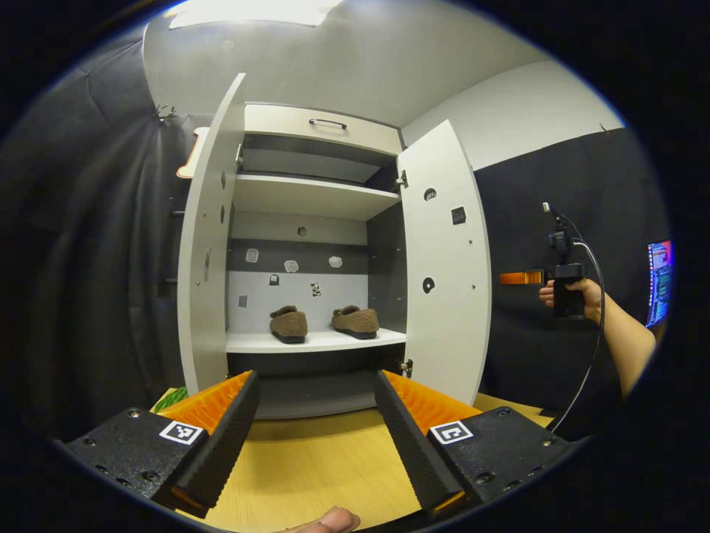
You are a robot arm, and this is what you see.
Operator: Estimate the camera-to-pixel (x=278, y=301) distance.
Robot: 71.8 cm
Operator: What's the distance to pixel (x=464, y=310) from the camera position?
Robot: 41.3 cm
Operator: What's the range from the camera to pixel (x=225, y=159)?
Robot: 32.6 cm
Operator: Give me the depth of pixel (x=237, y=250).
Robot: 67.1 cm
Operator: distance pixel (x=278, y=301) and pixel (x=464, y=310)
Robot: 54.6 cm
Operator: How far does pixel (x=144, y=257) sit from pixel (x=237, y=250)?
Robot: 36.1 cm
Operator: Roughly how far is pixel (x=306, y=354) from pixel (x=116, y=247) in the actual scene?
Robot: 74.8 cm
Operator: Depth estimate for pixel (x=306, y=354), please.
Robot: 72.3 cm
